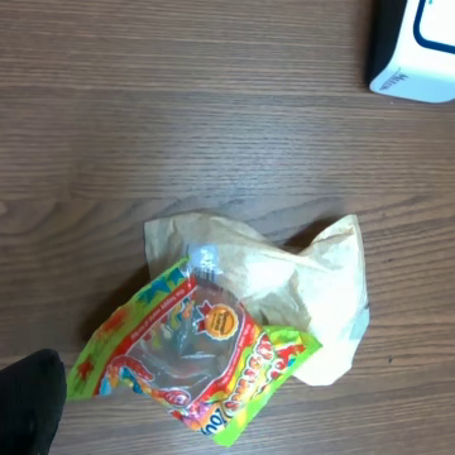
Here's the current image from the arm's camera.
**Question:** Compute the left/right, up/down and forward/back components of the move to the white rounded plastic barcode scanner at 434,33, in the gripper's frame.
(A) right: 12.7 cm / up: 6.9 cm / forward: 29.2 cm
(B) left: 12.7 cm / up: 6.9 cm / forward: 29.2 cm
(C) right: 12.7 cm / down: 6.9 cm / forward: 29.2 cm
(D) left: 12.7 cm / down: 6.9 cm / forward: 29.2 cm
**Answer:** (A) right: 12.7 cm / up: 6.9 cm / forward: 29.2 cm

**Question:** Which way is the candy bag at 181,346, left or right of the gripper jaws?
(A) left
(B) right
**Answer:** (A) left

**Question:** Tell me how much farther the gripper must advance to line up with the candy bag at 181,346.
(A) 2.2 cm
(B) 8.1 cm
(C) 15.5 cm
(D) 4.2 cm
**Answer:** (C) 15.5 cm

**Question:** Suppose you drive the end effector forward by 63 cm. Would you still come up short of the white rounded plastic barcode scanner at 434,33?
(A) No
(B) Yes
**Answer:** (A) No

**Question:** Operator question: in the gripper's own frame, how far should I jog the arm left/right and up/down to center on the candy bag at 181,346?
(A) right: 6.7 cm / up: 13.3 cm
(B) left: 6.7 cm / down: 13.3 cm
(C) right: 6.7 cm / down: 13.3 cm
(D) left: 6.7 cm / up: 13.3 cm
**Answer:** (B) left: 6.7 cm / down: 13.3 cm

